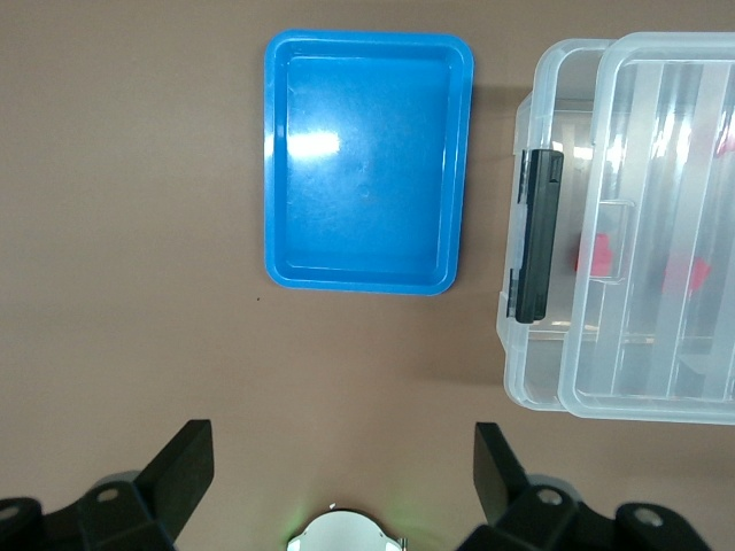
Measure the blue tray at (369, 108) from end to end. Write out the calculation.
Real span ≈ 32.9 cm
Edges: (361, 291), (370, 33)
Span in the image = √((370 − 361)² + (291 − 33)²) = 258 px
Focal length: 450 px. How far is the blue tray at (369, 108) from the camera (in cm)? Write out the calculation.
Depth = focal length × real span ÷ span in the image = 450 × 32.9 ÷ 258 = 57.4 cm
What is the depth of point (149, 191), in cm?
62.4
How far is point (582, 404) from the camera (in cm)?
49.0
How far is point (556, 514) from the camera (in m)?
0.098
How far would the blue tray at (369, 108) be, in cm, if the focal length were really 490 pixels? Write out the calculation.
Depth = focal length × real span ÷ span in the image = 490 × 32.9 ÷ 258 = 62.5 cm
